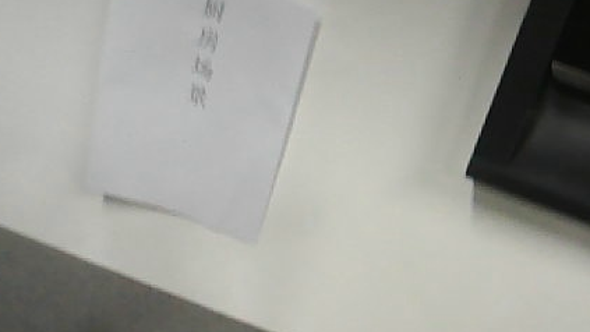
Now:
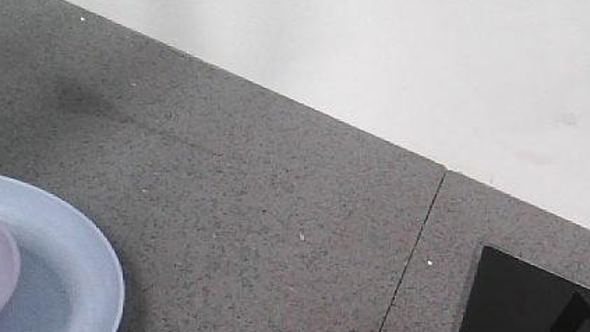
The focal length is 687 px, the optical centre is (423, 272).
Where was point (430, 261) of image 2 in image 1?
out of view
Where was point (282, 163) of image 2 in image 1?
out of view
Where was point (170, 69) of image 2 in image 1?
[187, 319]
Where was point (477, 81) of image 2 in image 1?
[433, 321]
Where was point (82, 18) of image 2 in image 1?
[119, 283]
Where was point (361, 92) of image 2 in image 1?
[341, 331]
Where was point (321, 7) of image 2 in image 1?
[309, 269]
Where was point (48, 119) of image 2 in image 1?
out of view
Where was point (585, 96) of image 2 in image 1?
out of view
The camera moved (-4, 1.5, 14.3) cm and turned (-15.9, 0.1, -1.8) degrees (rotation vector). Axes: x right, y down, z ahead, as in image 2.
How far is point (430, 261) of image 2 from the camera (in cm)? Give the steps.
Match in image 1: out of view, so can't triangulate
Depth by eye: about 61.8 cm
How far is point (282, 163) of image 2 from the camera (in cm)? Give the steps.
Match in image 1: out of view, so can't triangulate
Depth by eye: about 64.4 cm
